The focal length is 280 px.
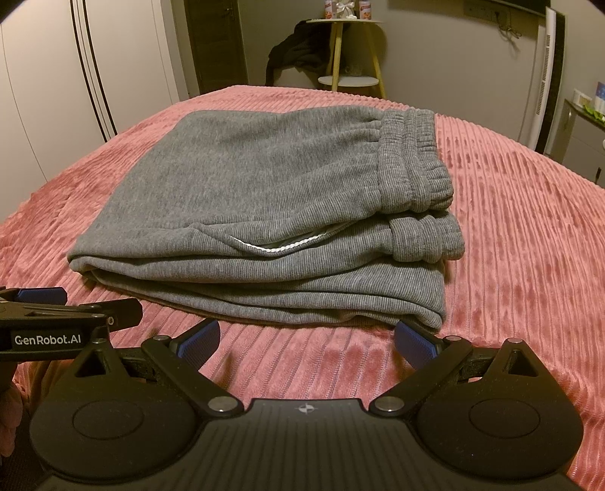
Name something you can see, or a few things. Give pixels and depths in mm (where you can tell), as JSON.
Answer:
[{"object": "ribbed pink bedspread", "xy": [511, 246], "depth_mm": 221}, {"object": "small round side table", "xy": [346, 49]}]

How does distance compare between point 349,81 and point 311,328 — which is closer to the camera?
point 311,328

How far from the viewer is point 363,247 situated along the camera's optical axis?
158 mm

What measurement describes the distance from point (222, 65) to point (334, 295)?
288.6cm

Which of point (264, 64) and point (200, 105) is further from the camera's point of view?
point (264, 64)

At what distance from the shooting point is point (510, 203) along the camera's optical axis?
262 mm

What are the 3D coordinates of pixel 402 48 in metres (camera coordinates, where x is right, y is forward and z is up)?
(0.632, 1.385, 1.364)

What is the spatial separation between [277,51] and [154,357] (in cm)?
211.7

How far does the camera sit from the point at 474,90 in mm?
1297

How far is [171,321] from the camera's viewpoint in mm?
167

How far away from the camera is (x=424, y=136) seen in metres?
0.198

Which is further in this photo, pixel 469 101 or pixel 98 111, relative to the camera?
pixel 469 101

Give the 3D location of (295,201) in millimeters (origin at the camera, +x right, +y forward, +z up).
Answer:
(-6, 173, 35)

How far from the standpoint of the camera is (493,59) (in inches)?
42.30

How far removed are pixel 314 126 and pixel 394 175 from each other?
0.346 ft

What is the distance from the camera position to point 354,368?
145mm

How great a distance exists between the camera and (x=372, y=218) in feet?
0.549

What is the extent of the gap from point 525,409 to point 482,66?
1.920 meters
